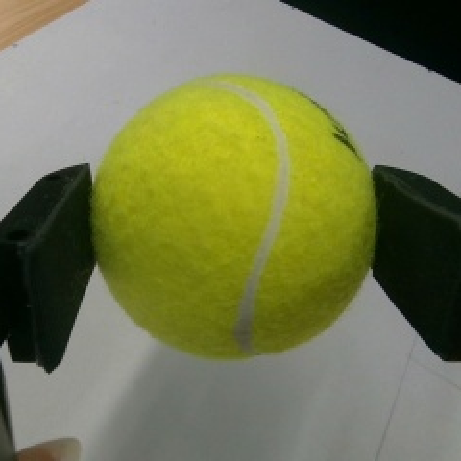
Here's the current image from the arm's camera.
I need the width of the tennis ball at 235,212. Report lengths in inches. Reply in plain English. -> The estimated width of the tennis ball at 235,212 is 2.2 in.
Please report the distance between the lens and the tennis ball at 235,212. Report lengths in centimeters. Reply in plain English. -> From the lens, the tennis ball at 235,212 is about 6.6 cm away.
